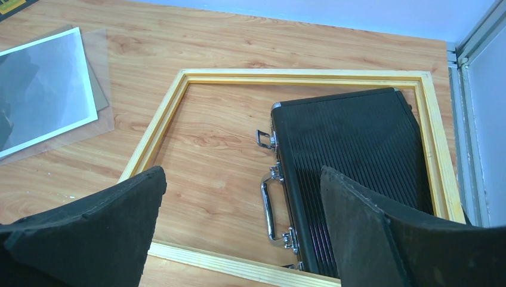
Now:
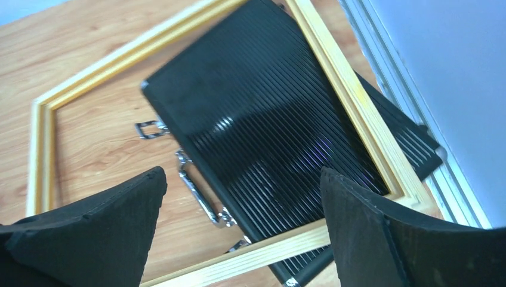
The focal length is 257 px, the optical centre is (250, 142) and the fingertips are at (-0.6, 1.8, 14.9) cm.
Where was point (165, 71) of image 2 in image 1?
[299, 104]
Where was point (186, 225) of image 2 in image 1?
[245, 226]
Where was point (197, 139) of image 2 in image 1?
[301, 168]
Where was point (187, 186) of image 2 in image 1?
[262, 197]
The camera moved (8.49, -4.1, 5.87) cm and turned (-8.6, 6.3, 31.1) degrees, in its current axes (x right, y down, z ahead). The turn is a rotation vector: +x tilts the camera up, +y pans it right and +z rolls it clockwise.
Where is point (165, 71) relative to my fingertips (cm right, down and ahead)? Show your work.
Match in image 1: (299, 104)
Lens distortion: small
Corrected for the turn = (299, 104) rotated by (8.6, -6.3, -31.1) degrees = (235, 53)
Disparity in x = 235 − 165 = 70 px
Pixels from centre = 235 − 250 = -15 px
Depth = (focal length × move right − pixels from centre × move ahead) / disparity = (257 × 8.49 − (-15) × 5.87) / 70 = (2181.93 − (-88.05)) / 70 = 2269.98 / 70 = 32.4 cm
Right of the camera = (x − centre x) × depth / focal length = (165 − 250) × 32.4 / 257 = -10.7 cm
Down from the camera = (y − centre y) × depth / focal length = (71 − 142) × 32.4 / 257 = -9.0 cm
Offset = (right, down, depth) − fingertips = (-10.7, -9.0, 32.4) − (-0.6, 1.8, 14.9) = (-10.1, -10.8, 17.5) cm
Between the fingers? no
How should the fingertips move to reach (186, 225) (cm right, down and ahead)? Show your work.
Match in image 1: (245, 226)
Lens distortion: small
Corrected for the turn = (245, 226) rotated by (8.6, -6.3, -31.1) degrees = (251, 185)
Disparity in x = 251 − 186 = 65 px
Pixels from centre = 251 − 250 = 1 px
Depth = (focal length × move right − pixels from centre × move ahead) / disparity = (257 × 8.49 − 1 × 5.87) / 65 = (2181.93 − 5.87) / 65 = 2176.06 / 65 = 33.5 cm
Right of the camera = (x − centre x) × depth / focal length = (186 − 250) × 33.5 / 257 = -8.3 cm
Down from the camera = (y − centre y) × depth / focal length = (225 − 142) × 33.5 / 257 = 10.8 cm
Offset = (right, down, depth) − fingertips = (-8.3, 10.8, 33.5) − (-0.6, 1.8, 14.9) = (-7.7, 9.0, 18.6) cm
Between the fingers? no
